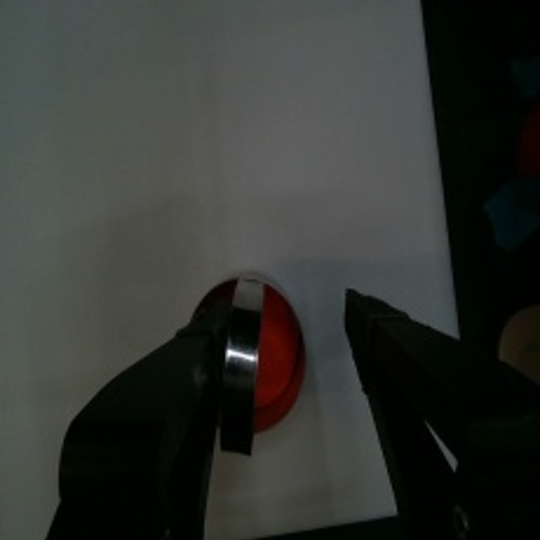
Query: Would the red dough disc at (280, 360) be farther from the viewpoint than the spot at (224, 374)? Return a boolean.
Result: True
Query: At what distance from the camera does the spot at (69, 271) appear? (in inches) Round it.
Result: Roughly 7 inches.
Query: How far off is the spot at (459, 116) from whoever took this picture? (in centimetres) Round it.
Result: Roughly 18 centimetres.
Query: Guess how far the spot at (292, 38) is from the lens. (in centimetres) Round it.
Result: Roughly 19 centimetres.
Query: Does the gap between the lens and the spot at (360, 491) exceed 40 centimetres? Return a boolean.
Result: False
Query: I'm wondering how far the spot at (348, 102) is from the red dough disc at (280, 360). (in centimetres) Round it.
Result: Roughly 10 centimetres.
